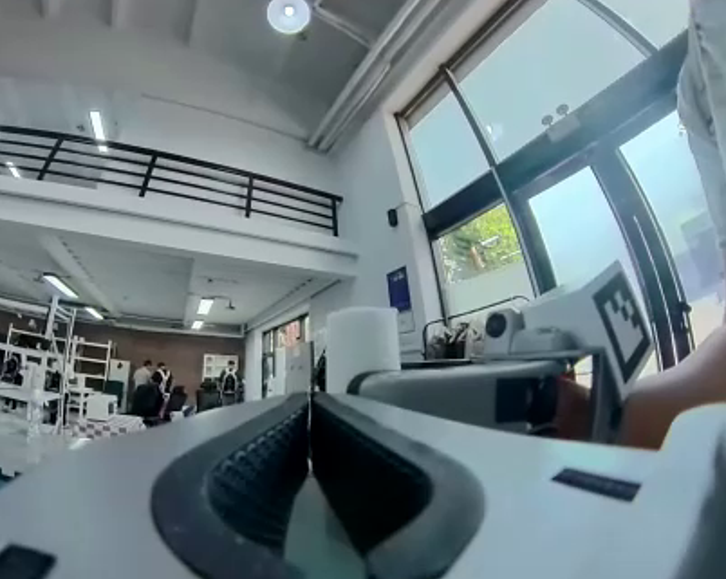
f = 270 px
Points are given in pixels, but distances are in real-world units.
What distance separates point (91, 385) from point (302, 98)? distance from point (91, 385) to point (302, 98) is roughly 7.72 m
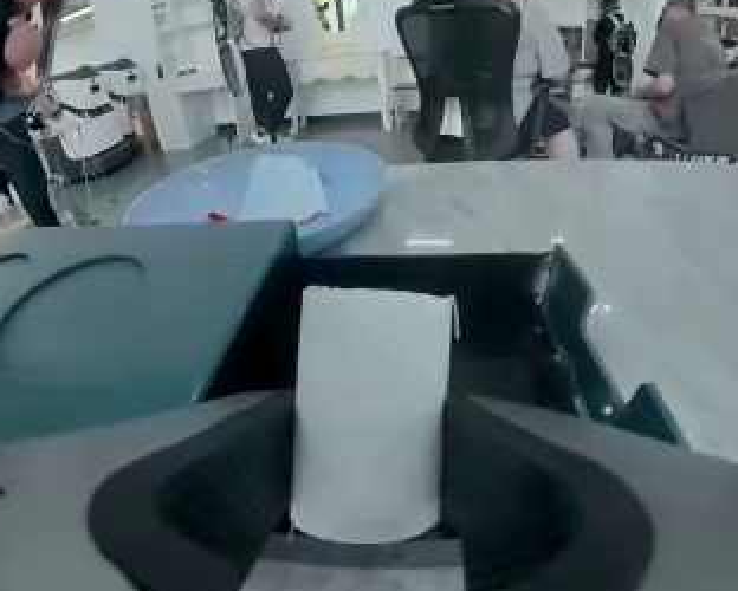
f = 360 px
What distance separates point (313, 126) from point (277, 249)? distance from point (313, 126) to point (277, 249) is roughly 3.75 m
